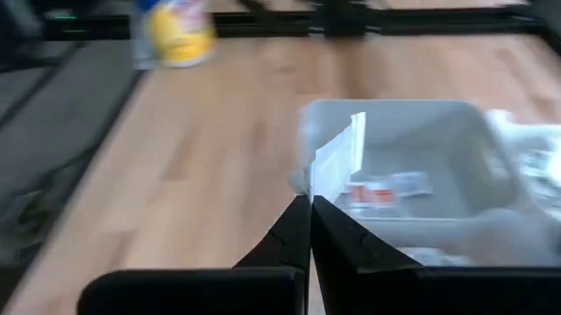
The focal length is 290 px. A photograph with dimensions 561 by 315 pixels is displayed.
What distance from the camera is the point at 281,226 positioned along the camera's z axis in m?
0.08

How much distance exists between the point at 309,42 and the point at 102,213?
1.501ft

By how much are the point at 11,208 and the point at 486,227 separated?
0.44 metres

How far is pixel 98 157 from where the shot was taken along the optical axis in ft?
1.27

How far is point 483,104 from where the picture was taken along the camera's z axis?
42.9 centimetres

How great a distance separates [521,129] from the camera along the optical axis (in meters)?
0.33

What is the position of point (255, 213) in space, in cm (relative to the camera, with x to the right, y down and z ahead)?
(-3.4, 6.4, 32.6)

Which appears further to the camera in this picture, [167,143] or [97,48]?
[97,48]

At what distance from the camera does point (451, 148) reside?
0.35 m

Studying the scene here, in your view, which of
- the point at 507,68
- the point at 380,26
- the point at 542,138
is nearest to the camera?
the point at 542,138

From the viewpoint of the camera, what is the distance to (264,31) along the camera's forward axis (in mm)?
570

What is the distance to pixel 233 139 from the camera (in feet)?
1.31

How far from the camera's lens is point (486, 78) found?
0.47 metres

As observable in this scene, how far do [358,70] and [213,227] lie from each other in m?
0.36

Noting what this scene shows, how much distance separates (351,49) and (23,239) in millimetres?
554

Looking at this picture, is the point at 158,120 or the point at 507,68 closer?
the point at 158,120

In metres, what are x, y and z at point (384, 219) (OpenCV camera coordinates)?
(0.089, 0.055, 0.254)
